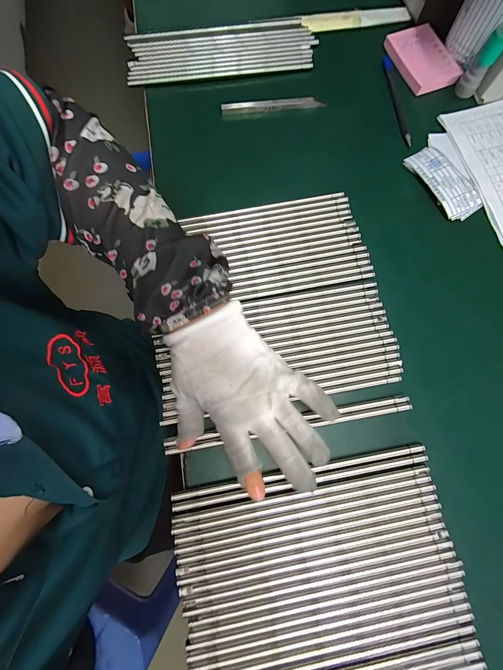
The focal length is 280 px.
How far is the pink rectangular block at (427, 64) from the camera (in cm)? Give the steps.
Edge pixels: (401, 30), (441, 89)
True size ≈ 9.7 cm
Size in the image = √((441 − 401)² + (89 − 30)²) = 71 px
Depth = focal length × true size ÷ size in the image = 280 × 9.7 ÷ 71 = 38.3 cm
